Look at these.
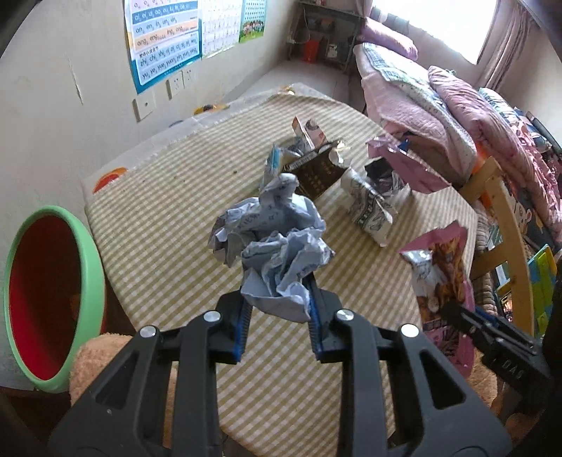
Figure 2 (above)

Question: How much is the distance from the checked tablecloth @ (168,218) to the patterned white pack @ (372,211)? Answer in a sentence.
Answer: I'd say 234 millimetres.

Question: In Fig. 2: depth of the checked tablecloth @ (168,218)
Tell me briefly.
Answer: Estimated at 228 millimetres.

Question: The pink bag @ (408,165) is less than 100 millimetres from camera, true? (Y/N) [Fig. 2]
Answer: N

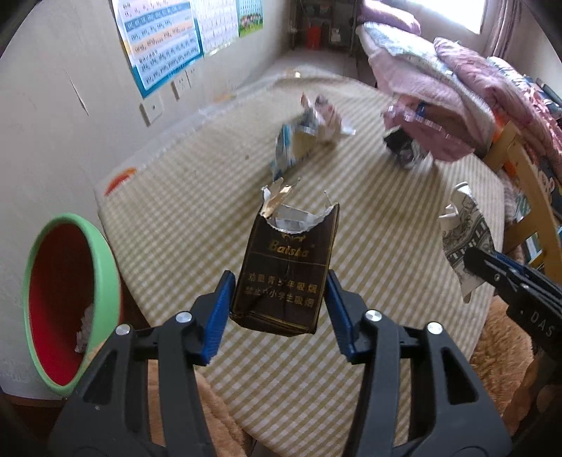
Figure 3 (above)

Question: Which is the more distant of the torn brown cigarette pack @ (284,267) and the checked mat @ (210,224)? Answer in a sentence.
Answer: The checked mat is farther.

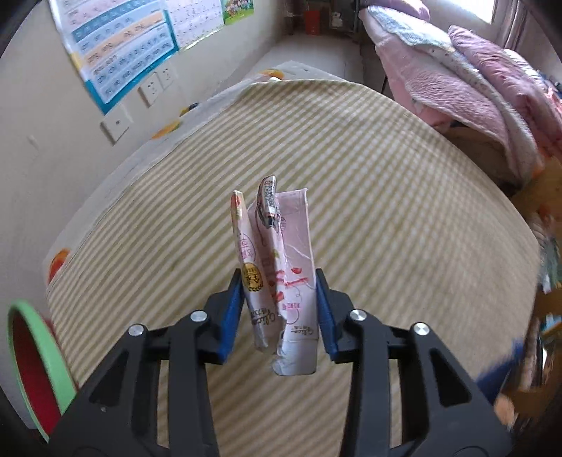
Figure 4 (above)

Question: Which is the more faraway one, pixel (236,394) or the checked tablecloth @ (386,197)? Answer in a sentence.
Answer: That's the checked tablecloth @ (386,197).

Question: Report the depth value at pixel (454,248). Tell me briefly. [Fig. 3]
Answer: Estimated at 132 millimetres.

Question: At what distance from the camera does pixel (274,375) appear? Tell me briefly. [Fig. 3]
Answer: Estimated at 144 millimetres.

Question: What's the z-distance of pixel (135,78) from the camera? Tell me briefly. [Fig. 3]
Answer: Roughly 433 millimetres.

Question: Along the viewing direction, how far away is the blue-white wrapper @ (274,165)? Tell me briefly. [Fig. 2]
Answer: 223 millimetres, roughly.

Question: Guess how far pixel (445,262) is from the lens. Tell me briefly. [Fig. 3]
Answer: Estimated at 186 millimetres.

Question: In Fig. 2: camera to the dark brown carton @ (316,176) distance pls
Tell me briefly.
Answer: Estimated at 250 millimetres.

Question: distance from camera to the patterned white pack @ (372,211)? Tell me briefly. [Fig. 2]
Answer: Close to 230 millimetres.

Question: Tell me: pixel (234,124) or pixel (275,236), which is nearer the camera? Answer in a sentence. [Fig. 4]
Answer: Pixel (275,236) is nearer.

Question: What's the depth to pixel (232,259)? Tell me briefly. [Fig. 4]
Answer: Approximately 160 millimetres.

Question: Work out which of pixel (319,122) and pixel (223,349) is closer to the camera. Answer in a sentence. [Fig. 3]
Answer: Pixel (223,349) is closer to the camera.

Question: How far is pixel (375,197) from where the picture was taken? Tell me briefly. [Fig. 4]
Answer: About 179 millimetres from the camera.

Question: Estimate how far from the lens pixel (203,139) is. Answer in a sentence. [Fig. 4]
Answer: The depth is 217 millimetres.

